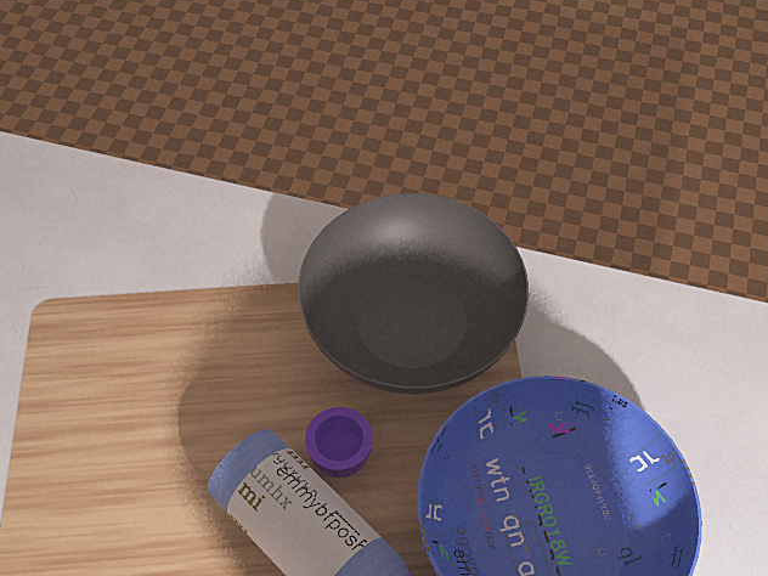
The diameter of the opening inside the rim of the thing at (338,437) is 2.5 centimetres.
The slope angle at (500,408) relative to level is 62 deg.
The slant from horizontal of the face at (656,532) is 43 deg.
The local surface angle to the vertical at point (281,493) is 88 deg.
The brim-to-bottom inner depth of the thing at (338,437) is 1.3 centimetres.
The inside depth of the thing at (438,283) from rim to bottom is 3.8 centimetres.
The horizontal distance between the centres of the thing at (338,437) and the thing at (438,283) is 8.8 centimetres.
